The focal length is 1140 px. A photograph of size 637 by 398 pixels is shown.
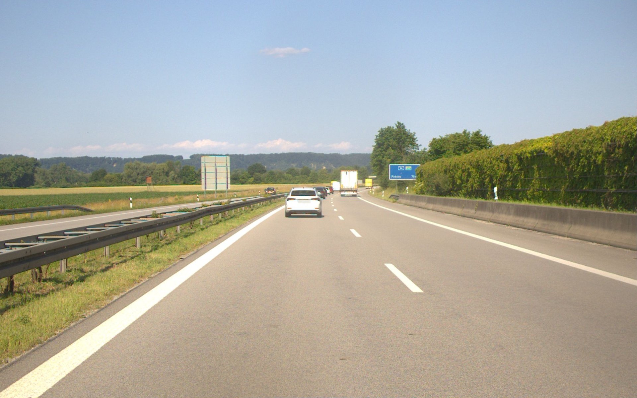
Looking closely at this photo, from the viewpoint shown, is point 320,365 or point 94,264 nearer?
point 320,365

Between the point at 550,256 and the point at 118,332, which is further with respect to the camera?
the point at 550,256

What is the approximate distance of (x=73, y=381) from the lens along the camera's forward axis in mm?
9063

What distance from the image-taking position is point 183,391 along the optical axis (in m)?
8.68

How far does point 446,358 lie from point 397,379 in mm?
1188

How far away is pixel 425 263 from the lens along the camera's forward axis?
2235 centimetres

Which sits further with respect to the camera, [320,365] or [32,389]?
[320,365]

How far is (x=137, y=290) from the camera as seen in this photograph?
16703mm

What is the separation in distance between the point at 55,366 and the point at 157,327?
266cm

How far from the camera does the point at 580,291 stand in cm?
1665

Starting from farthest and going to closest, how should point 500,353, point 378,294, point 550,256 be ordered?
point 550,256 → point 378,294 → point 500,353

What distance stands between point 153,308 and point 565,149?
32.0 metres

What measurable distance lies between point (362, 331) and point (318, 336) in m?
0.68

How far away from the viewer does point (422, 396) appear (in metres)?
8.39

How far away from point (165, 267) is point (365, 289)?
4.87m

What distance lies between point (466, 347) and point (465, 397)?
2767mm

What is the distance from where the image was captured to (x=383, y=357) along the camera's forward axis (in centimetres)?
1038

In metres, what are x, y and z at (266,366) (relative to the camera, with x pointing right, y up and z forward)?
(-0.43, -1.47, 9.81)

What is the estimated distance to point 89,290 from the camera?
629 inches

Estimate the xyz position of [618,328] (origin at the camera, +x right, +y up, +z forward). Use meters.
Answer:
(3.31, -1.46, 12.45)

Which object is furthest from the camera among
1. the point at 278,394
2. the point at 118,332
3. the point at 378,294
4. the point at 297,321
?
the point at 378,294

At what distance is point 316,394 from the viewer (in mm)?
8551

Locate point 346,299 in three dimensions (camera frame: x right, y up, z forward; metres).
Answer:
(0.41, -1.42, 15.42)
